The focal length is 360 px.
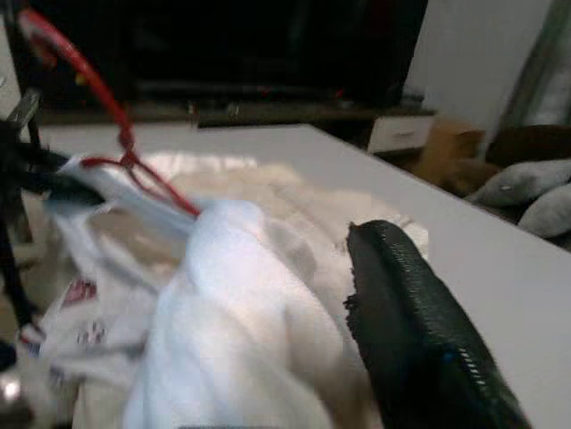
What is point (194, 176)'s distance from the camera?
50.6 centimetres

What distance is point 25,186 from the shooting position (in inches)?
11.07

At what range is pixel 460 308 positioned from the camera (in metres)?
0.07

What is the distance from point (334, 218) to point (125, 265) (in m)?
0.23

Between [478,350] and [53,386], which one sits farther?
[53,386]

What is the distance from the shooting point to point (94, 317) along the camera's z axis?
0.32m

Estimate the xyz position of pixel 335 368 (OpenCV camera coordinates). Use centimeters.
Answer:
(1.1, 3.4, 7.8)

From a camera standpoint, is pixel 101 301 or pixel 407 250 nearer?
pixel 407 250

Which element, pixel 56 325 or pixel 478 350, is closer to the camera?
pixel 478 350

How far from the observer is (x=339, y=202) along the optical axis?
1.538ft

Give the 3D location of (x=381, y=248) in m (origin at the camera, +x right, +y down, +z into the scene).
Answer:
(0.022, 0.008, 0.080)

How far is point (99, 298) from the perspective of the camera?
329 mm

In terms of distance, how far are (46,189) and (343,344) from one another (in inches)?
11.70

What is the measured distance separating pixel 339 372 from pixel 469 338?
0.03m

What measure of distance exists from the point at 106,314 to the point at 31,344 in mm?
64

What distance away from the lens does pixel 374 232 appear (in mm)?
86

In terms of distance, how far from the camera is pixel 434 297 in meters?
0.06
